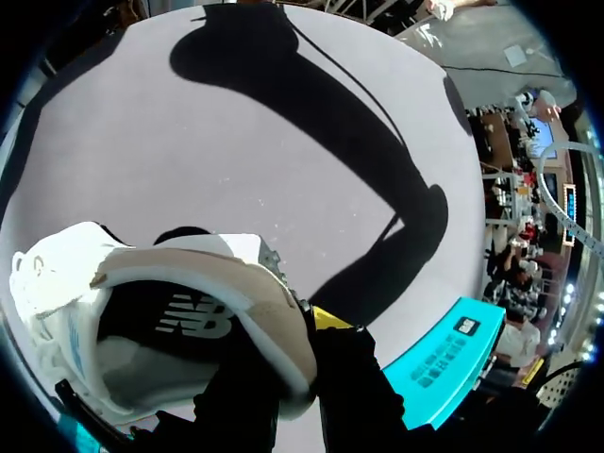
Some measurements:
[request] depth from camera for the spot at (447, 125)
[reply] Approximately 0.313 m.
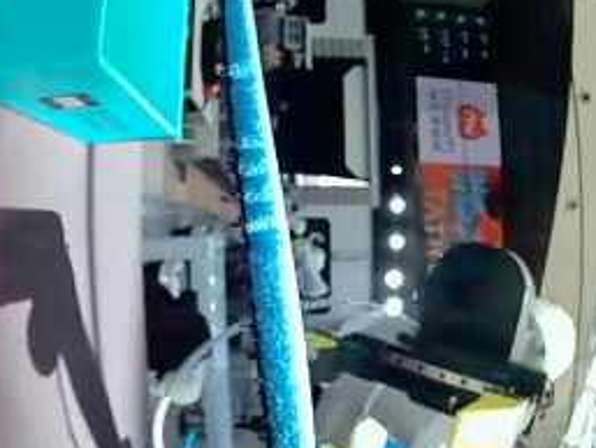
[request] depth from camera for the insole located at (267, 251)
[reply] Approximately 0.085 m.
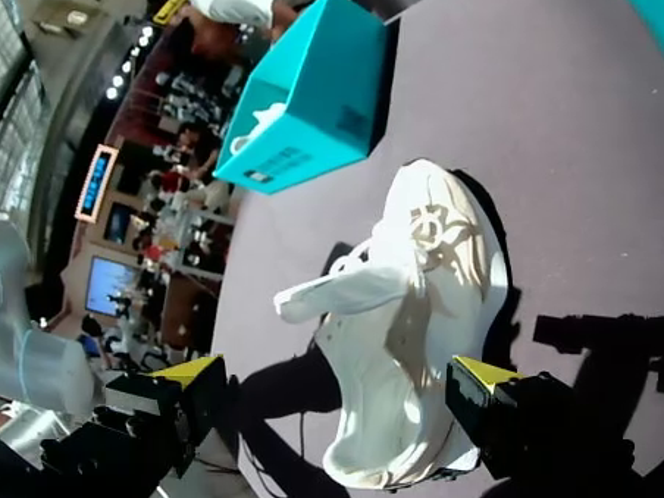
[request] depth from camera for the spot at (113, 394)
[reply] Approximately 0.061 m.
